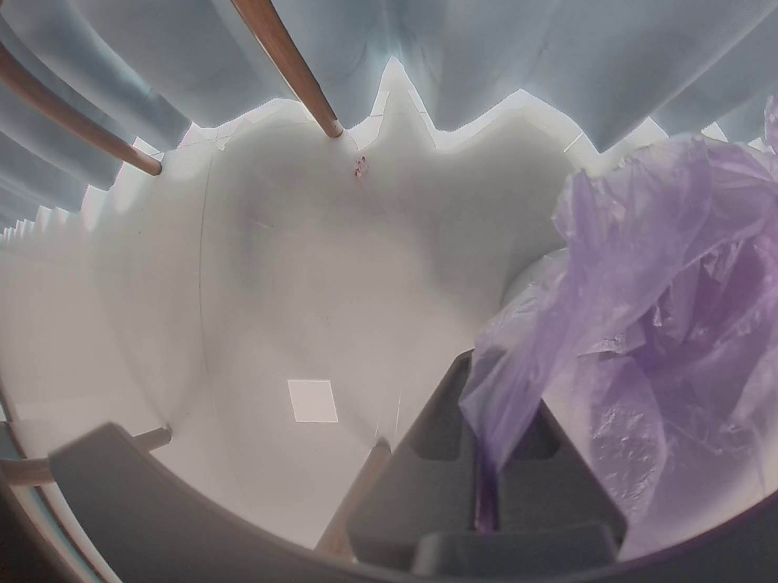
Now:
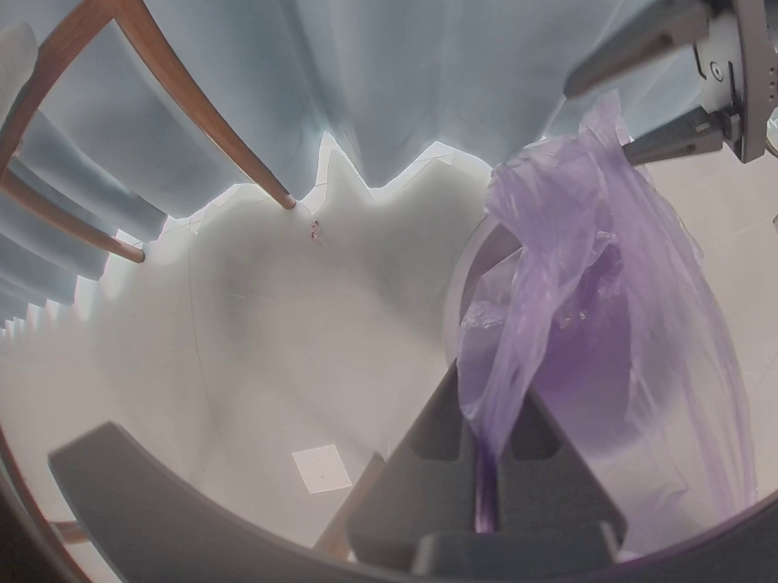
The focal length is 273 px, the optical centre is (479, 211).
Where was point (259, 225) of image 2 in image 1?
[296, 150]
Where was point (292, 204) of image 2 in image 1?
[338, 132]
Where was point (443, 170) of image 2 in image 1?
[521, 125]
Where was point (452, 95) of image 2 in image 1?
[558, 38]
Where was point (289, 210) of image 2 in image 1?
[334, 139]
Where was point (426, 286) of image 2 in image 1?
[479, 256]
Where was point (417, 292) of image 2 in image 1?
[467, 262]
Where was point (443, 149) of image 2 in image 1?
[527, 99]
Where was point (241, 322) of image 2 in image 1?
[256, 257]
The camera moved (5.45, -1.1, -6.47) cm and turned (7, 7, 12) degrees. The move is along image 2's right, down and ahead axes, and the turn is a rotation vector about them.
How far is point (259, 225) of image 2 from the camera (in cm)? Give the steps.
In image 1: (296, 150)
Lens distortion: too large to triangulate
Depth ≈ 36.2 cm
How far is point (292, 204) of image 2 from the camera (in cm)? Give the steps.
In image 1: (338, 132)
Lens distortion: too large to triangulate
Depth ≈ 37.0 cm
